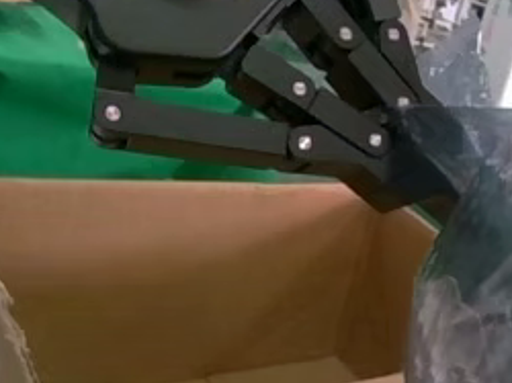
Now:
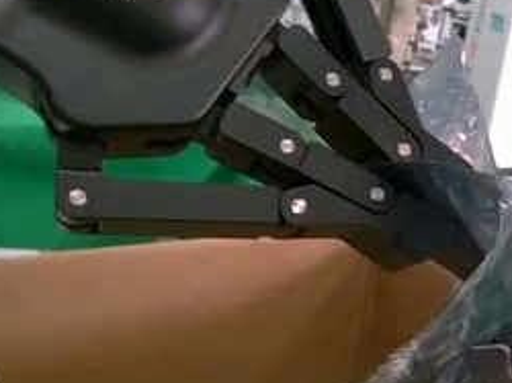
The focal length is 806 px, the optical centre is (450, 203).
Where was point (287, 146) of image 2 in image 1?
[300, 88]
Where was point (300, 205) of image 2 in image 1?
[305, 142]
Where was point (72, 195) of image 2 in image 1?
[108, 111]
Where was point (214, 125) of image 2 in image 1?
[236, 64]
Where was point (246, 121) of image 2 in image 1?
[265, 63]
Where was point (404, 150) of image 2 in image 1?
[403, 103]
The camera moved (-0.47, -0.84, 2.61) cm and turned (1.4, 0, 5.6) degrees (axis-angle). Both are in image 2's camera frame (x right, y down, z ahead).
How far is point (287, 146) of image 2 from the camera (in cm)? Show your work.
Match in image 1: (300, 88)
Lens distortion: small
Corrected for the turn = (300, 88) rotated by (-1.4, 0, -5.6) degrees = (291, 123)
Disparity in y = 123 − 146 = -23 px
Pixels from centre = 123 − 203 = -80 px
Depth = (focal length × move down − pixels from centre × move ahead) ÷ disparity = (806 × (-0.84) − (-80) × 2.61) ÷ (-23) = (-677.04 − (-208.8)) ÷ (-23) = -468.24 ÷ (-23) = 20.4 cm
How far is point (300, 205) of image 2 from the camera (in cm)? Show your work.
Match in image 1: (305, 142)
Lens distortion: small
Corrected for the turn = (305, 142) rotated by (-1.4, 0, -5.6) degrees = (301, 176)
Disparity in y = 176 − 205 = -29 px
Pixels from centre = 176 − 203 = -27 px
Depth = (focal length × move down − pixels from centre × move ahead) ÷ disparity = (806 × (-0.84) − (-27) × 2.61) ÷ (-29) = (-677.04 − (-70.47)) ÷ (-29) = -606.57 ÷ (-29) = 20.9 cm
